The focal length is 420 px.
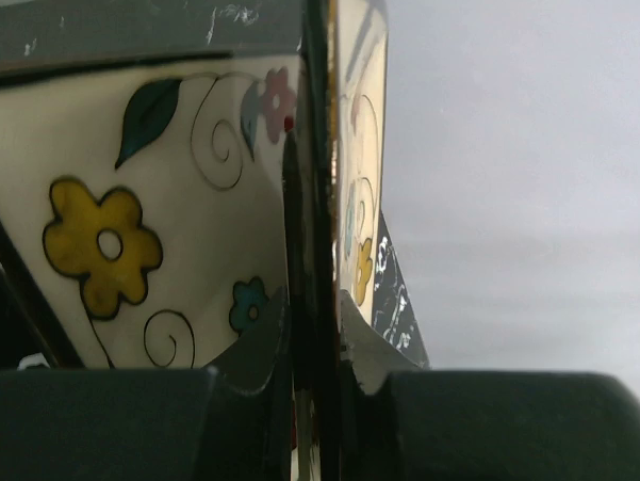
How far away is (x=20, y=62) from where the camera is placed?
13.5 centimetres

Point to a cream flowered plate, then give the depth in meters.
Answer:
[142,222], 0.155 meters

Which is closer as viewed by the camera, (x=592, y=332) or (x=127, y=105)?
(x=127, y=105)

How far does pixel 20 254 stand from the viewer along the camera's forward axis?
0.361 feet

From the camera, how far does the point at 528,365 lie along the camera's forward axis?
49.2 centimetres

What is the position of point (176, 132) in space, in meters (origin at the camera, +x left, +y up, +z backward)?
(0.059, 0.044, -0.172)

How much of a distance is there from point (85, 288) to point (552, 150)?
1.147ft

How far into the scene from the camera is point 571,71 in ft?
0.99

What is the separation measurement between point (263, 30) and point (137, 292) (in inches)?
7.65

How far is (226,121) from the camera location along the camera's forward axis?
20.2cm

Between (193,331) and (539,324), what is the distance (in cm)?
40.8

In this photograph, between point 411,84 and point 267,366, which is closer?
point 267,366

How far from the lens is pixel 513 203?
0.38 meters

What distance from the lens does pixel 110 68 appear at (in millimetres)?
140

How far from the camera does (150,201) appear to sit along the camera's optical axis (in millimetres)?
159

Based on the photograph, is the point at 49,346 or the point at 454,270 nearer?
the point at 49,346

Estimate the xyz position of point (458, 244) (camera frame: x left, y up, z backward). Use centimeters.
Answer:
(-14.3, -0.4, -42.8)

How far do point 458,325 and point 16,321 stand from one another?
18.00 inches
